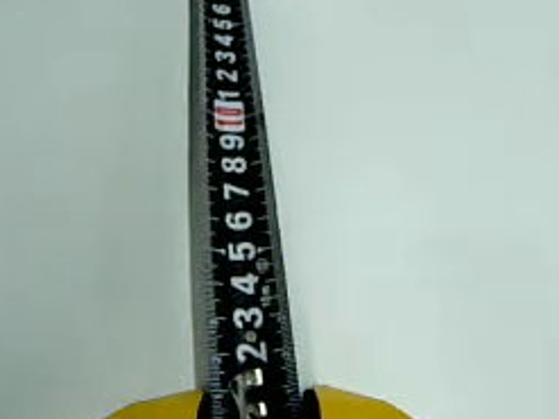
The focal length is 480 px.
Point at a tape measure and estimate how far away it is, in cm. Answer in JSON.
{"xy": [254, 390], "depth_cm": 11.2}
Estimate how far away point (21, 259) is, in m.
0.149
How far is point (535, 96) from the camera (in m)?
0.189
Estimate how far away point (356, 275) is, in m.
0.149
